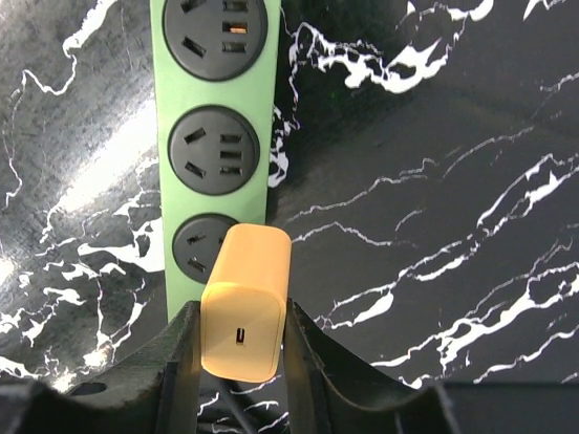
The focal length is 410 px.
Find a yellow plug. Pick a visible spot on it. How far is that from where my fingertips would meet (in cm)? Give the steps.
Where the fingertips would meet: pixel (242, 309), depth ≈ 14.9 cm
Yellow plug: pixel (244, 298), depth ≈ 12.5 cm
Ahead = object depth - fingertip depth = 12.5 - 14.9 = -2.4 cm
Right of the fingertips ≈ 0.1 cm
Down from the fingertips ≈ -0.7 cm
Total distance = sqrt(ahead^2 + right^2 + down^2) = sqrt((-2.4)^2 + 0.1^2 + (-0.7)^2) = 2.5 cm
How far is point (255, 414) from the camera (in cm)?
28.0
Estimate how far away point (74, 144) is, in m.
0.20
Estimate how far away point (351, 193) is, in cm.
20.2
